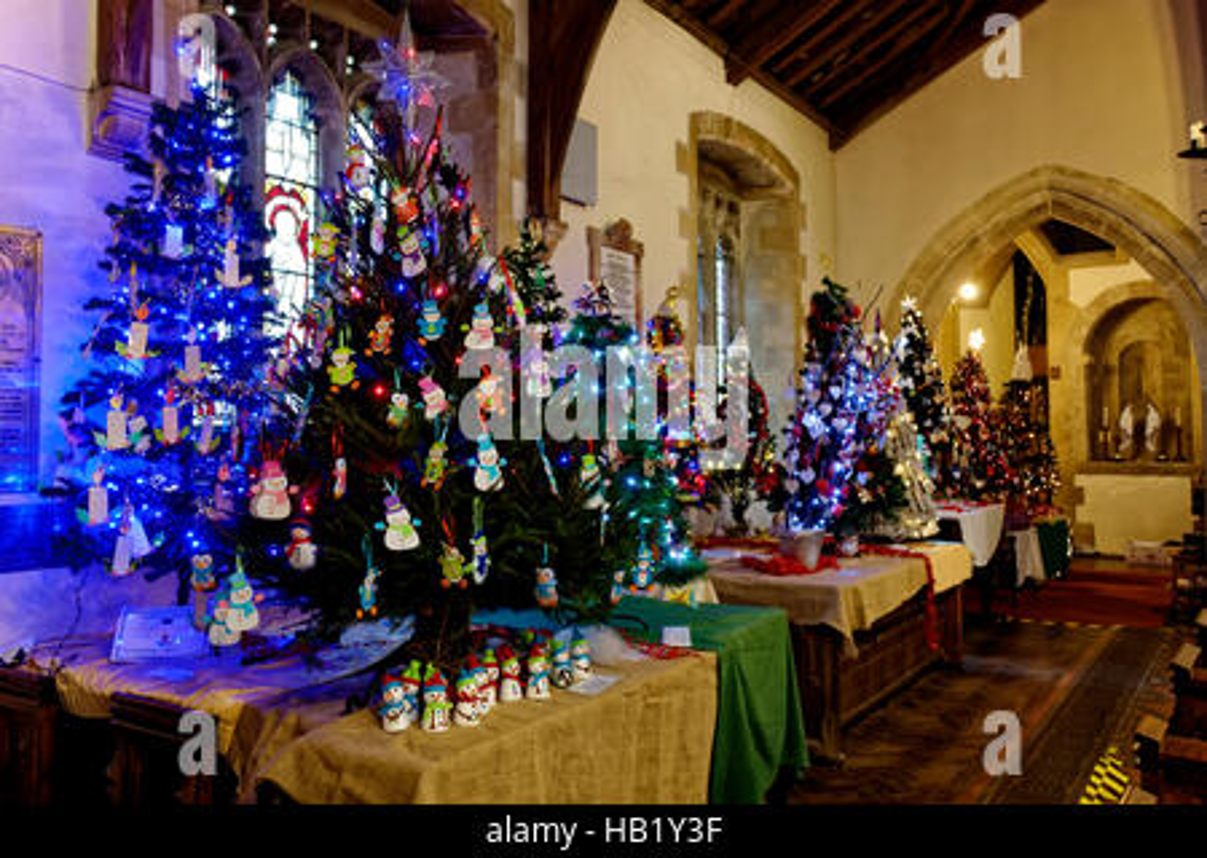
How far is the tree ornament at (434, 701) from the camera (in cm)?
196.1
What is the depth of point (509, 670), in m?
2.172
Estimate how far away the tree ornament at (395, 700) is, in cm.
195.0
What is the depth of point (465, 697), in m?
1.990
